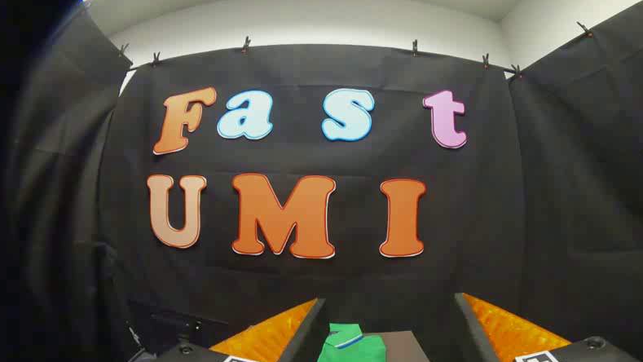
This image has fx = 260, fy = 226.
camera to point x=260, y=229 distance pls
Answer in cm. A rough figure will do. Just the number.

93

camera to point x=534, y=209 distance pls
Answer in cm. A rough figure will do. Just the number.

81

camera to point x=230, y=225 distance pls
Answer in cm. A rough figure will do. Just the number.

94

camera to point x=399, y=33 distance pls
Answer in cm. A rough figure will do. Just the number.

157

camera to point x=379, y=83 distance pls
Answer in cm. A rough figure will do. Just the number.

103

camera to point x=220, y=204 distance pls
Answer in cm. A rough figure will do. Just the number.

96

